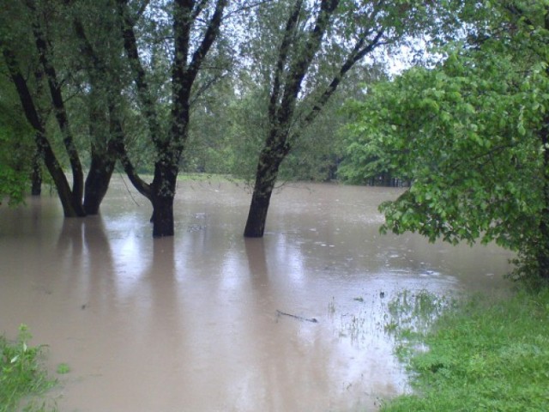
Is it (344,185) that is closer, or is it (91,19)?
(91,19)

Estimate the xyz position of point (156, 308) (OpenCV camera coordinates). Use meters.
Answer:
(-1.74, 1.52, 8.78)

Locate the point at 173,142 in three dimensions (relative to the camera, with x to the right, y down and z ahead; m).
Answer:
(-2.28, -1.43, 13.43)

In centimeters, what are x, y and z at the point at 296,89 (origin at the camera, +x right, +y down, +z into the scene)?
(51, -271, 1383)

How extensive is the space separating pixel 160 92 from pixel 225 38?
1.96 metres

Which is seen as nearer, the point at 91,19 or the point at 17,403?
the point at 17,403

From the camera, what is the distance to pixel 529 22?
816cm

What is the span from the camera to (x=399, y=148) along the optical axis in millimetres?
7516

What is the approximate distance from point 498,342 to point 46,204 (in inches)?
849

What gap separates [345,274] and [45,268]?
5808 mm

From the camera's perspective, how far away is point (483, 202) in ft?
24.2

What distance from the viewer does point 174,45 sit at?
43.1 feet

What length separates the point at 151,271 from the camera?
11516 millimetres

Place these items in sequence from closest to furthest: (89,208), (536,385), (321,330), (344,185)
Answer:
(536,385)
(321,330)
(89,208)
(344,185)

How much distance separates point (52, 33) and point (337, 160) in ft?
122

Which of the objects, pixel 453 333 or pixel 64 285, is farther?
pixel 64 285

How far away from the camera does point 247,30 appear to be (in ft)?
44.5

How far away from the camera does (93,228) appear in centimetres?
1730

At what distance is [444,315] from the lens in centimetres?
785

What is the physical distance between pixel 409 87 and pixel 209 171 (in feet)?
32.5

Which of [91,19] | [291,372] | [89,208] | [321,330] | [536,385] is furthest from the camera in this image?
[89,208]

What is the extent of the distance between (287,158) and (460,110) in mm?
8583

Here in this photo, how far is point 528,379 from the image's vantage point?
5168mm
